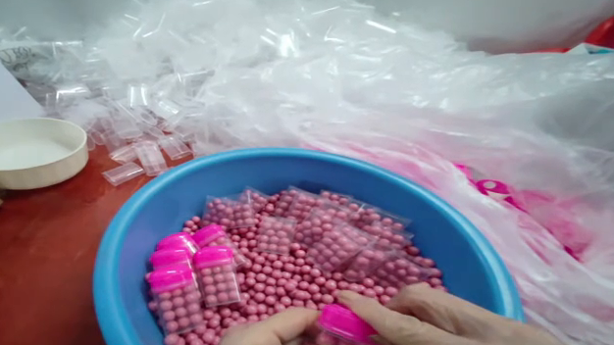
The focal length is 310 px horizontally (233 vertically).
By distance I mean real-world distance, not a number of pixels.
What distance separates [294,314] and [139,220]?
0.600 feet

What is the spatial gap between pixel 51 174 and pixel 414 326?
1.458 feet

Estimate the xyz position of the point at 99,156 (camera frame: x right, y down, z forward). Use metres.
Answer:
(-0.342, -0.038, 0.450)

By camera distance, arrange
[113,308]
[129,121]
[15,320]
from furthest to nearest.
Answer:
[129,121] > [15,320] > [113,308]

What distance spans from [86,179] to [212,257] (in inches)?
11.17

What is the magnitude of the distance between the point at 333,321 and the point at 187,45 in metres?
0.58

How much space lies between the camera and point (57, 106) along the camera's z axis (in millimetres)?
485

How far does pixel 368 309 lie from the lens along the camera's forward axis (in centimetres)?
16.4

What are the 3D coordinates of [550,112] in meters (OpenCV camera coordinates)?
(0.229, -0.076, 0.378)

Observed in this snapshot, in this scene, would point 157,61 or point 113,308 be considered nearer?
point 113,308

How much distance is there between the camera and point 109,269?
207mm

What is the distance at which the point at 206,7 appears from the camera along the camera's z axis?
560 mm

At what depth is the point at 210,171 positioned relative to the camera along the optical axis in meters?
0.32

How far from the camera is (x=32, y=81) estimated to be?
51.7 cm

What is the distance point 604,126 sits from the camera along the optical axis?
0.39 meters

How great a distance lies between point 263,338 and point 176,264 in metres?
0.15

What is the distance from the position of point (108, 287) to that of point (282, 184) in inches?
9.59

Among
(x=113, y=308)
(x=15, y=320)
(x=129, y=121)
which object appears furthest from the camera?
(x=129, y=121)

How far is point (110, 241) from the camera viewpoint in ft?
0.73

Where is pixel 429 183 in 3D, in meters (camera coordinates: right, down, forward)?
(0.117, 0.016, 0.351)

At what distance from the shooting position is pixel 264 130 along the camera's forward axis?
1.230ft
